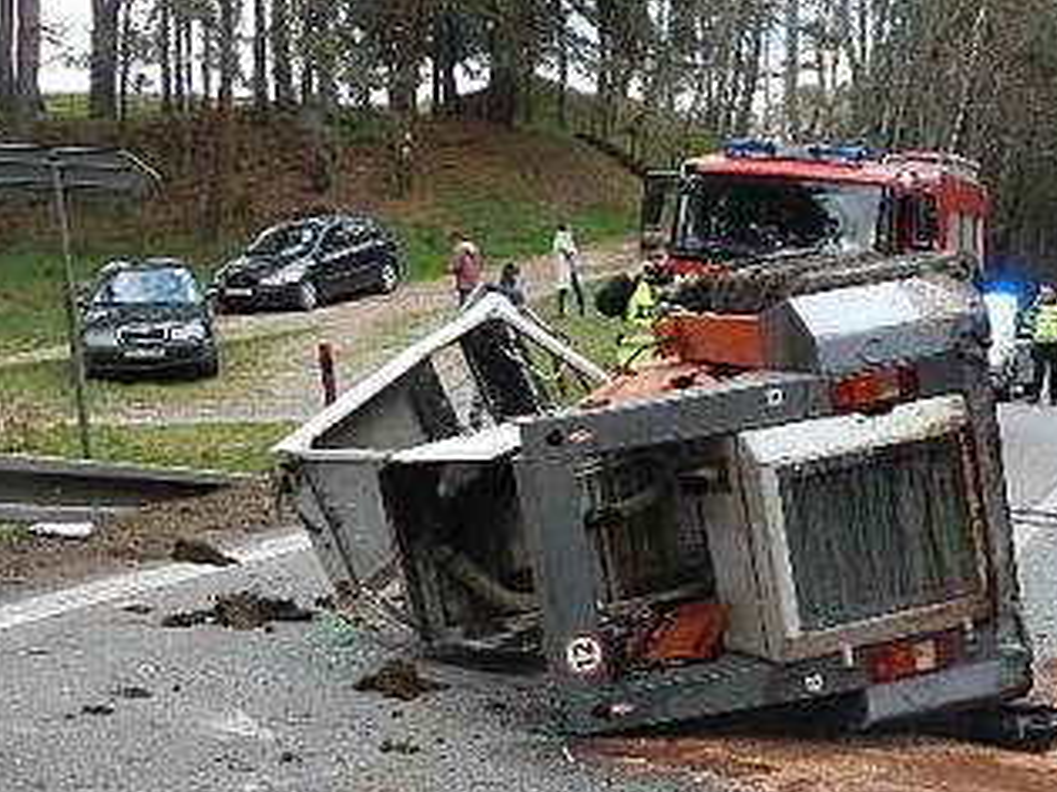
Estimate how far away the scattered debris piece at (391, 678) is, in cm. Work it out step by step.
Endpoints: (364, 672), (441, 688)
Real size ≈ 30.9 cm
Size in pixels = √((441 - 364)² + (688 - 672)²) = 79 px
Focal length ≈ 1840 px
Distance from the camera = focal length × real size / size in pixels = 1840 × 30.9 / 79 = 719.7 cm
